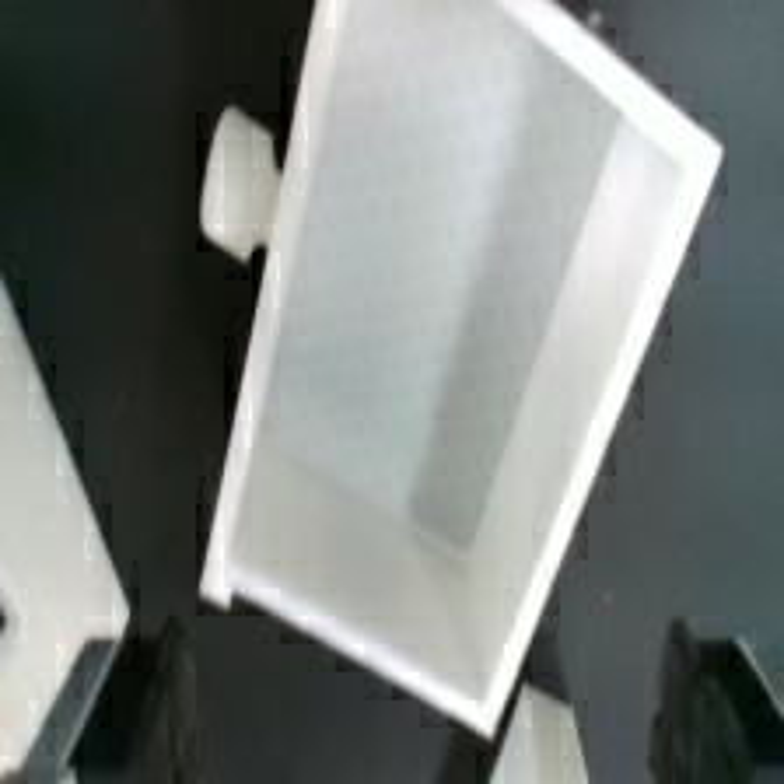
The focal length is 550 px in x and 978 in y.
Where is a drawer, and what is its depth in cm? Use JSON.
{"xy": [474, 334], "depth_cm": 17.4}
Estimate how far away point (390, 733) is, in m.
0.217
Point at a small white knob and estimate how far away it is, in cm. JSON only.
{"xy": [236, 183], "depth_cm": 14.1}
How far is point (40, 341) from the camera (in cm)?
17.4
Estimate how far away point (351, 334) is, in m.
0.174
